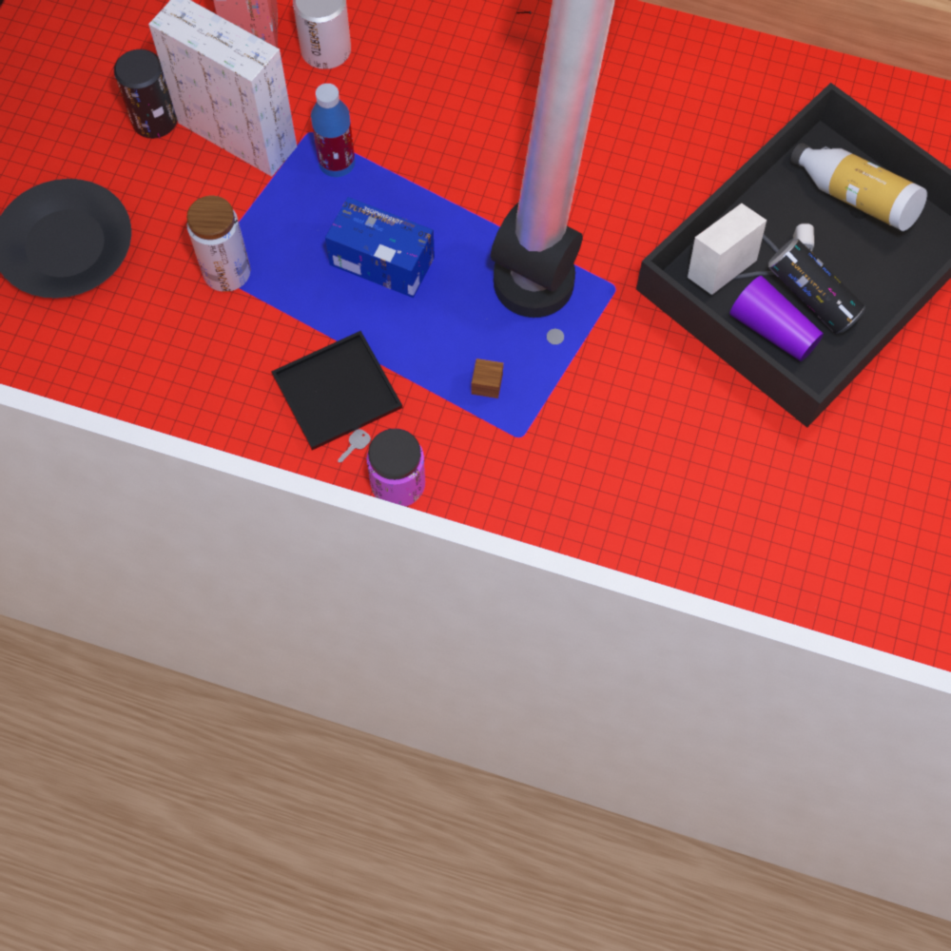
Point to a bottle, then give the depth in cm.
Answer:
[863, 184], 196.1 cm

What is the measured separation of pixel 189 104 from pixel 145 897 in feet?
4.043

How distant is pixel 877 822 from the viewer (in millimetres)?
1901

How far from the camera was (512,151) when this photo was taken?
82.01 inches

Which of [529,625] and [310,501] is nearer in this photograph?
[310,501]

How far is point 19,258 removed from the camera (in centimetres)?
200.2

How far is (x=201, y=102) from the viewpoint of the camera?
199.9cm

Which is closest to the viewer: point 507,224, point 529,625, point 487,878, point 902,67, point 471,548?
point 471,548

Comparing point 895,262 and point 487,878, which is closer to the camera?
point 895,262

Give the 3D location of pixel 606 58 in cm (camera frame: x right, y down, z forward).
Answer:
(19.2, -61.2, 214.7)

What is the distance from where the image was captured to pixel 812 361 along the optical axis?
76.90 inches

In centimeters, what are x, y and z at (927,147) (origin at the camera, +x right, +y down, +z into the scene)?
(64.6, -46.8, 208.9)

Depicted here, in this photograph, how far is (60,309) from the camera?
198.1cm

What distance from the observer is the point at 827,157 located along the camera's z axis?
6.542ft

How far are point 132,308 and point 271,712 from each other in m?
0.787

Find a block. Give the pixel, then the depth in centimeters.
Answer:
(487,378), 190.3 centimeters

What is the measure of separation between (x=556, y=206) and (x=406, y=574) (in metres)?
0.520

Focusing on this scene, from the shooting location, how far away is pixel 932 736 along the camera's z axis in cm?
151.0

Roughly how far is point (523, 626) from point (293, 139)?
0.839 meters
